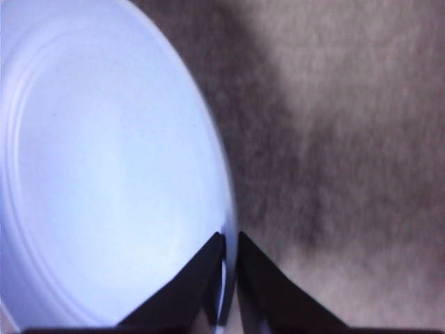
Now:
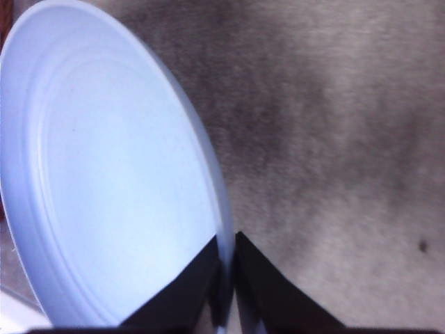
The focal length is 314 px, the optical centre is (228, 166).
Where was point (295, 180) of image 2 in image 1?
[301, 239]
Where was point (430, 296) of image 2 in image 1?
out of view
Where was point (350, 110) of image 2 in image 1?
[373, 155]
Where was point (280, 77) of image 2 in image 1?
[279, 107]
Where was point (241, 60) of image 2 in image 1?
[229, 83]
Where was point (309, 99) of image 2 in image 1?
[318, 138]
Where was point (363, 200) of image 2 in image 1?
[392, 272]
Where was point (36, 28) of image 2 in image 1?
out of view
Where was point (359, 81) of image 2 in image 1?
[385, 116]
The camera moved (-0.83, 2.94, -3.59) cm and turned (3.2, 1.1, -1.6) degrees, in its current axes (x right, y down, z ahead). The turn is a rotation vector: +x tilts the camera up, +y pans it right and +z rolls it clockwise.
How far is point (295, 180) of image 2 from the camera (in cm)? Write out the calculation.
In image 1: (301, 239)
Lens distortion: small
With the camera's turn undone = (301, 239) rotated by (-3.2, -1.1, 1.6) degrees = (293, 259)
Parallax in y = 259 - 180 = 79 px
Pixels from centre = 259 - 166 = 93 px
Depth = (focal length * move down - pixels from centre * move ahead) / parallax = (314 * 2.94 - 93 * (-3.59)) / 79 = (923.16 - (-333.87)) / 79 = 1257.03 / 79 = 15.9 cm
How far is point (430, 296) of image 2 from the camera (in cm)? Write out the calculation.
In image 1: out of view, so can't triangulate
Depth by eye: about 13.7 cm
